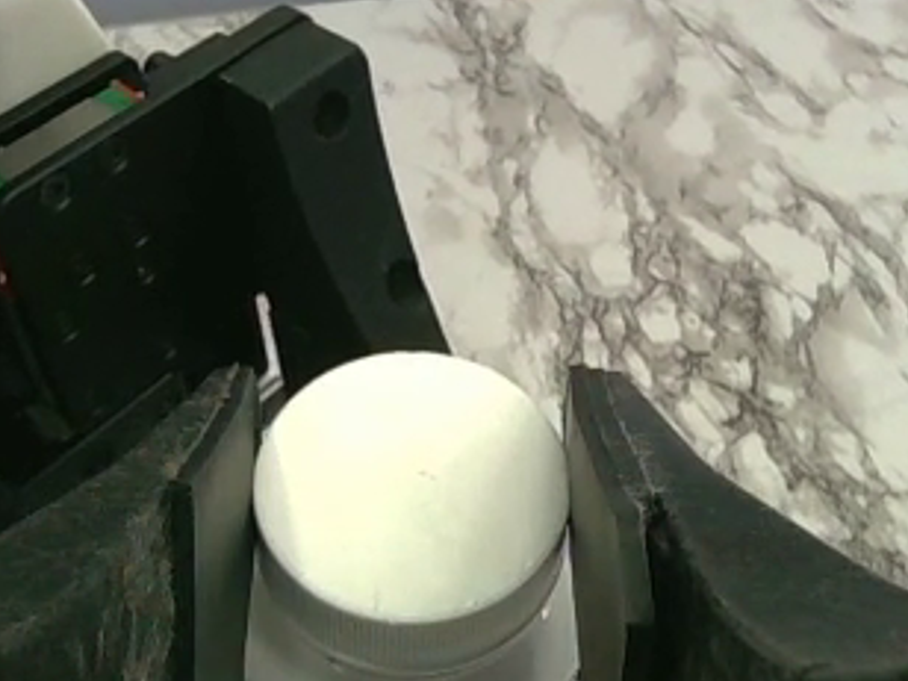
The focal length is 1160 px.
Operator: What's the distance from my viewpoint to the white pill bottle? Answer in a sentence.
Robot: The range from the camera to the white pill bottle is 5.0 in.
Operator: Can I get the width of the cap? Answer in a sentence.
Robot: The cap is roughly 1.4 in across.
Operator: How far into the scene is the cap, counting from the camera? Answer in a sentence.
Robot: The cap lies at roughly 5.5 in from the camera.
